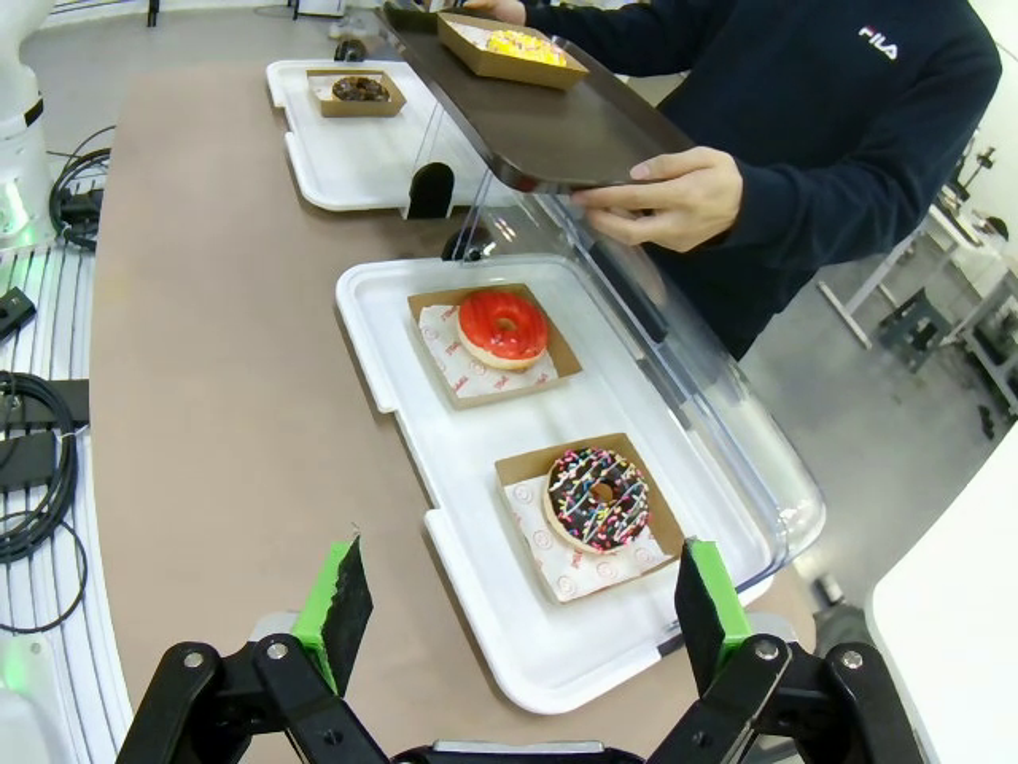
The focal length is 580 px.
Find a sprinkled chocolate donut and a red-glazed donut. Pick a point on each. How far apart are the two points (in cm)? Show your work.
Sprinkled chocolate donut: at (595, 497), depth ≈ 47.3 cm
Red-glazed donut: at (503, 330), depth ≈ 56.9 cm
Gap in the image plane ≈ 16.8 cm
Depth gap = 56.9 − 47.3 = 9.6 cm
Straight-line distance = √(gap in the image plane² + depth gap²) = √(16.8² + 9.6²) = 19.3 cm
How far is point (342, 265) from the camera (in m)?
0.60
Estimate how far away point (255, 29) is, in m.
2.95
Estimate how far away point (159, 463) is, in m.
0.41
